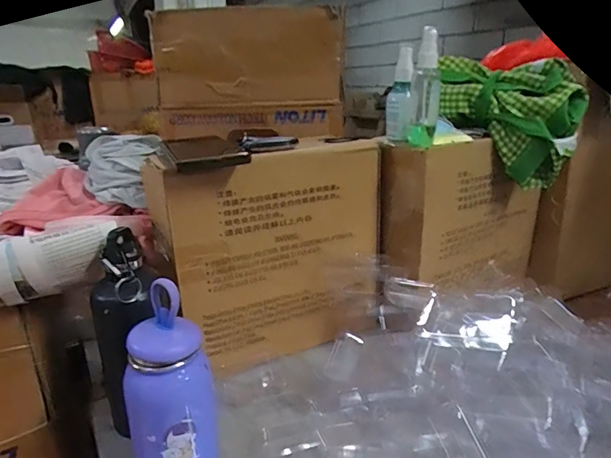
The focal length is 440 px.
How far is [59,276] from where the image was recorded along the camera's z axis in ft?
1.43

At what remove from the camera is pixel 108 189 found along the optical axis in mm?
618

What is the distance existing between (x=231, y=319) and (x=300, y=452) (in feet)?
0.60

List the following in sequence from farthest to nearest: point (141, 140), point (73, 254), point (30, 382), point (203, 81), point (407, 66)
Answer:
point (203, 81) > point (141, 140) > point (407, 66) > point (30, 382) > point (73, 254)

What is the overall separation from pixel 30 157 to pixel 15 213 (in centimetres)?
101.6

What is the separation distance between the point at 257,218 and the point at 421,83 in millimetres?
265

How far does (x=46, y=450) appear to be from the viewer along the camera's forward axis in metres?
0.52

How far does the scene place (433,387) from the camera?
0.45 m

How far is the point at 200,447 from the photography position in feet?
1.31

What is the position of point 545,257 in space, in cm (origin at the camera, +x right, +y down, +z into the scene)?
(40.3, 4.8, 73.6)

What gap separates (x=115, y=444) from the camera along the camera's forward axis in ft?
1.53

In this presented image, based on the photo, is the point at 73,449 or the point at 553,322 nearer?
the point at 553,322

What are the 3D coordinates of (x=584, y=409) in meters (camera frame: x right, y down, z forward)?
(0.269, 0.174, 0.422)

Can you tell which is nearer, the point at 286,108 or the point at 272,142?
the point at 272,142

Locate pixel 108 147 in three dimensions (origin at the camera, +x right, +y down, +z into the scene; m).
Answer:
(-0.278, -0.115, 0.621)

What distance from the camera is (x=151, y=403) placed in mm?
376

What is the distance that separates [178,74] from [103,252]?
432 millimetres

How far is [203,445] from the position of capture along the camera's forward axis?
0.40 metres

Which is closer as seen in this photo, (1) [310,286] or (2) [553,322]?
(2) [553,322]

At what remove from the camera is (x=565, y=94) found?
0.55m

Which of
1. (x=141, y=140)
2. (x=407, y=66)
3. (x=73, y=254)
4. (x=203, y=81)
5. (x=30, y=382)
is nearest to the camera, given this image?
(x=73, y=254)

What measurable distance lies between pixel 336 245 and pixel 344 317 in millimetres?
105

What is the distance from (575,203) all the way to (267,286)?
1.703 ft
